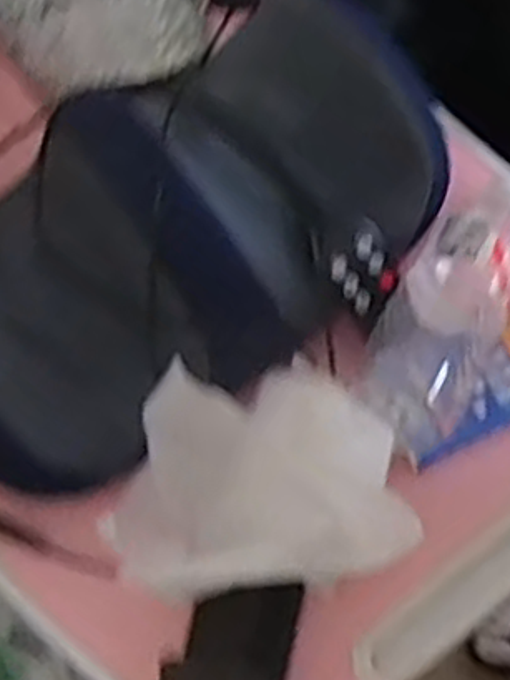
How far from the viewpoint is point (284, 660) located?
607 millimetres

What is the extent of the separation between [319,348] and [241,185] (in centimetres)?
11.2

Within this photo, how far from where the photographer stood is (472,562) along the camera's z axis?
634 mm

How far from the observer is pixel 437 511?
68.8cm

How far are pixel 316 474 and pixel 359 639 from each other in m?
0.107

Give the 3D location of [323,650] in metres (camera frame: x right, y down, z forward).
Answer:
(0.042, 0.190, 0.619)

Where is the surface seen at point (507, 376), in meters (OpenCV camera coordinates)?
(0.164, 0.024, 0.651)

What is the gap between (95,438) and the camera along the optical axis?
1.994 ft

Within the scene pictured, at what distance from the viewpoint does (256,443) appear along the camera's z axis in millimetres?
606

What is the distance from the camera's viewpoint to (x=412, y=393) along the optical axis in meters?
0.642

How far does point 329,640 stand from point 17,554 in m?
0.203

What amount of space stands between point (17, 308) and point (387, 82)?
254mm

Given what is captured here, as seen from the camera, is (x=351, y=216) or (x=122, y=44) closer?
(x=351, y=216)

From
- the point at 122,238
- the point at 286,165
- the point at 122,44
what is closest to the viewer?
the point at 122,238

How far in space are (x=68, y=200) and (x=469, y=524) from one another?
1.117 feet

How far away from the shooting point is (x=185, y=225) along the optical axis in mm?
573

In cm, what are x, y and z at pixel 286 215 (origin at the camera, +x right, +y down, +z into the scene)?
(2.0, -7.7, 62.7)

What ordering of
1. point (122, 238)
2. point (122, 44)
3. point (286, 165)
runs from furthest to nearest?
point (122, 44) → point (286, 165) → point (122, 238)

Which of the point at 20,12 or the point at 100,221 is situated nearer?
the point at 100,221

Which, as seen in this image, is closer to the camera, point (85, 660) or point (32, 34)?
point (85, 660)

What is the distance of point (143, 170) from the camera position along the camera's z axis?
576 mm

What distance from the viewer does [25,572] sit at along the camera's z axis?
643 mm

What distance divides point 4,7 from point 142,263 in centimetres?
29.9
